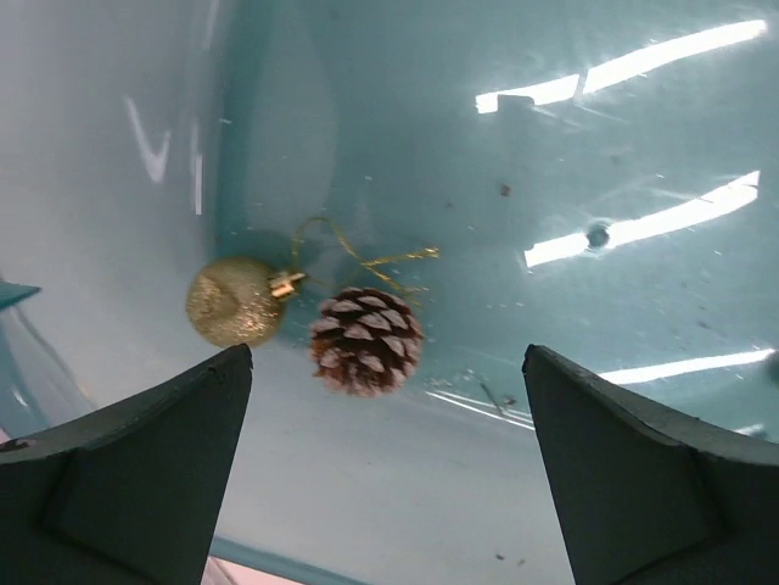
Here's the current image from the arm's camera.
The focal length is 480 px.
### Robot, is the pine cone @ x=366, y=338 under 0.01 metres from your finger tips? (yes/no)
No.

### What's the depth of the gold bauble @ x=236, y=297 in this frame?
0.18 metres.

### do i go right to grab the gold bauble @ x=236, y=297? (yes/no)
No.

